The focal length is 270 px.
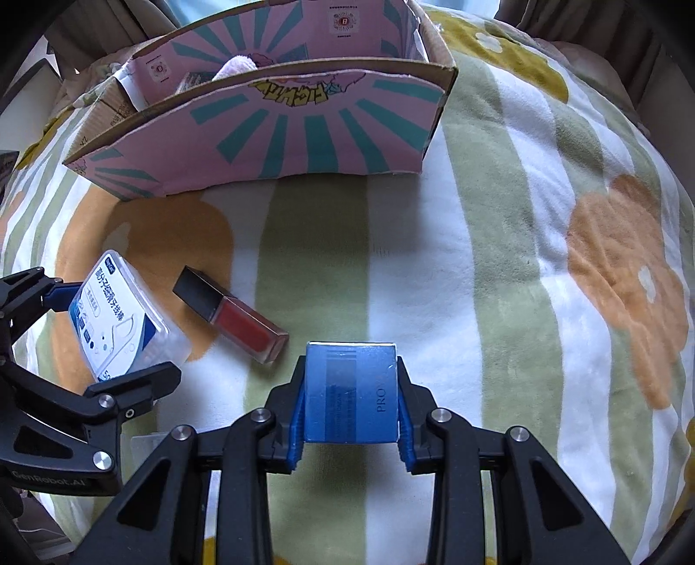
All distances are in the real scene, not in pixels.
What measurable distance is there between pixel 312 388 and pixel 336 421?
0.048 feet

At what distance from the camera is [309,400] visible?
3.47 inches

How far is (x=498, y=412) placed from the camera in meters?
0.129

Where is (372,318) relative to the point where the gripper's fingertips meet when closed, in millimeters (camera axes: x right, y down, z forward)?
(10, -23, 19)

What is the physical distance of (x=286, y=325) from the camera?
147 millimetres

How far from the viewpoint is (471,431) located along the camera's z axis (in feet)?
0.219

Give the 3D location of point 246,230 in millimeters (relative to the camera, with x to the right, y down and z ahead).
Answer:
(-72, -43, 163)

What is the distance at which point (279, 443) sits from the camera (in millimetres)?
67

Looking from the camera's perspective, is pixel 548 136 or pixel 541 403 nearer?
pixel 541 403

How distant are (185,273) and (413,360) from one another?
5.74 inches

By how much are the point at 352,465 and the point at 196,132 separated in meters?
0.213

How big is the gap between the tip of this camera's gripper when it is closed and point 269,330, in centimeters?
4.9

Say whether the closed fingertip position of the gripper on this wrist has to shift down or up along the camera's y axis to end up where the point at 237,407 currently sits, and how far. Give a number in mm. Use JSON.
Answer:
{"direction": "down", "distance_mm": 29}

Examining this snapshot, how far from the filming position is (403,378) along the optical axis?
0.099 metres

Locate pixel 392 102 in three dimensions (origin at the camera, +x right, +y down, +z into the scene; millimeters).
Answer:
(20, -99, 109)

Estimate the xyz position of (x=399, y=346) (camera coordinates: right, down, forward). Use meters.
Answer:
(0.026, 0.029, 0.144)

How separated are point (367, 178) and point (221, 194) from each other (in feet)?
0.358

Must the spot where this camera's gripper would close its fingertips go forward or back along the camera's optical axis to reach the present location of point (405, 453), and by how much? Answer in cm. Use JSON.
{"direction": "back", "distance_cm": 5.9}

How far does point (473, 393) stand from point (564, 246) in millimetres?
153

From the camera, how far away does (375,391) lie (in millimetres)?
90

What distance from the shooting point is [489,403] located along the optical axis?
131mm

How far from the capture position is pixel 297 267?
15.6cm

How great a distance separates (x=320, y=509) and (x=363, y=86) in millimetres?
226

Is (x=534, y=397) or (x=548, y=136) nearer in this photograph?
(x=534, y=397)
